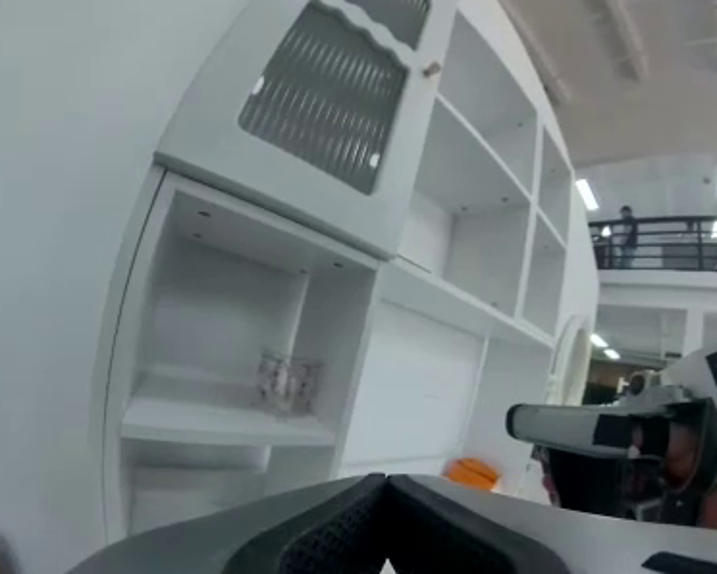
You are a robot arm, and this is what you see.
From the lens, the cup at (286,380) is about 37.7 cm away.
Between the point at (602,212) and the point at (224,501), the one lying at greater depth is the point at (602,212).
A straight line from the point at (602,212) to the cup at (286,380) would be 555.2 cm long.
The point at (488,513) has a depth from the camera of 6.2 cm.
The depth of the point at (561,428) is 14.3 cm.
